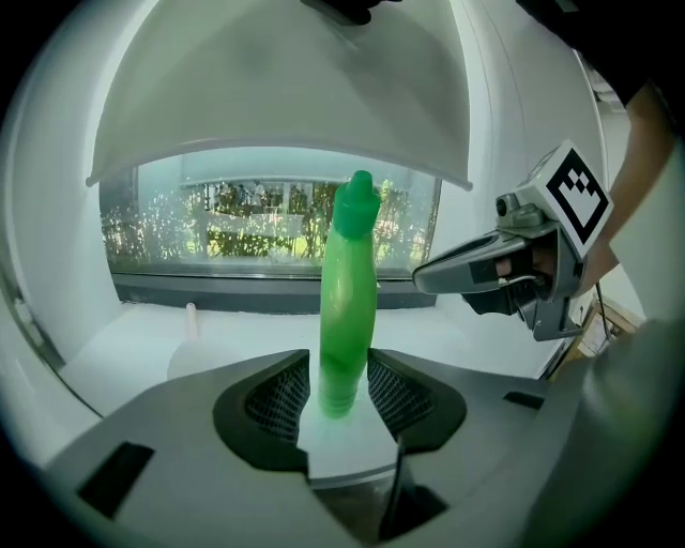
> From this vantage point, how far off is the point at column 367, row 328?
0.100 m
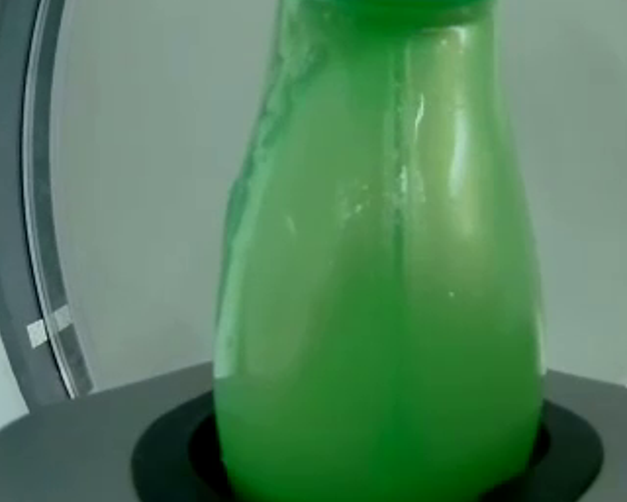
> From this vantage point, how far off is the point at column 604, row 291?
0.284 m
